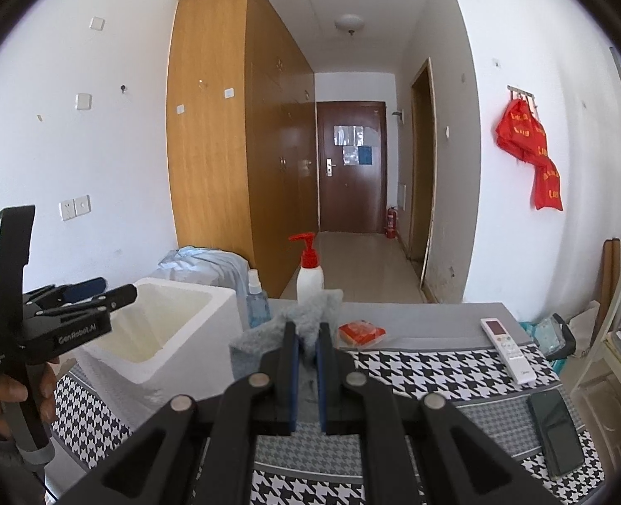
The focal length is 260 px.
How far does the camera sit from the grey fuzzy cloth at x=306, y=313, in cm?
roughly 12 cm
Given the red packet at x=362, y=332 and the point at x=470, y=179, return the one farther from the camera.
the point at x=470, y=179
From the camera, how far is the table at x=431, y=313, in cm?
roughly 51 cm
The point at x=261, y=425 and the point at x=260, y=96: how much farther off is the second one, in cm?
roughly 139 cm
